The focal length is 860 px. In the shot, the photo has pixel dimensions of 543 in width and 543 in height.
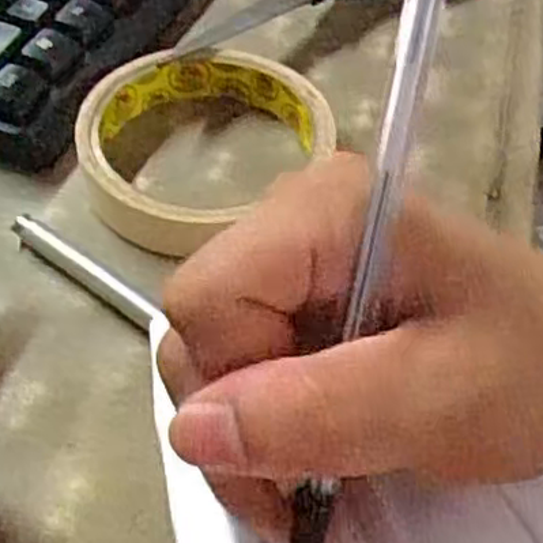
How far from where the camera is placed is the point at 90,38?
0.324m

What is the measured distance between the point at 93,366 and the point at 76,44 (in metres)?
0.134

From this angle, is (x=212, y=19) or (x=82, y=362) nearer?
(x=82, y=362)

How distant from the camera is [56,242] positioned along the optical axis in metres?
0.277

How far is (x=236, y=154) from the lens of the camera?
31.8 centimetres

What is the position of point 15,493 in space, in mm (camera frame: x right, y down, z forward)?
(-68, 58, 230)

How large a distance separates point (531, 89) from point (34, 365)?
0.231m

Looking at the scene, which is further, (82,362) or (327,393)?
(82,362)

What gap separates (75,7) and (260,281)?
0.208 m

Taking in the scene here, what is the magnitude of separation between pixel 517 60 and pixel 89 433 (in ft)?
0.799

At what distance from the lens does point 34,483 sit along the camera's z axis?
23.2 cm

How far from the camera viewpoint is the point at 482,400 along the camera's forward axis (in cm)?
16.4

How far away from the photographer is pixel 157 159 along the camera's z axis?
0.315 meters

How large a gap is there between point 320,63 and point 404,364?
0.720ft

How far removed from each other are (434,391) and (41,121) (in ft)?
0.635

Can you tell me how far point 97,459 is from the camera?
0.238 metres

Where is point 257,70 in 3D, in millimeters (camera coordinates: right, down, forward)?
(-5, -77, 321)

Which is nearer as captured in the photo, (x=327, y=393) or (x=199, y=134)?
(x=327, y=393)

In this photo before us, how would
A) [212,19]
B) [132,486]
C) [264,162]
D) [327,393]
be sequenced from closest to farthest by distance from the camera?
[327,393]
[132,486]
[264,162]
[212,19]

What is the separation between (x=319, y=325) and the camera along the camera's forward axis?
0.564 ft

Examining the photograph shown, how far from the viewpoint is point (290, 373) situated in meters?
0.159

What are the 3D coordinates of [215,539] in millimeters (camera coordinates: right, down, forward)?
(-12, 56, 188)

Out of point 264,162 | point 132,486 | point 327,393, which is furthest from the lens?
point 264,162
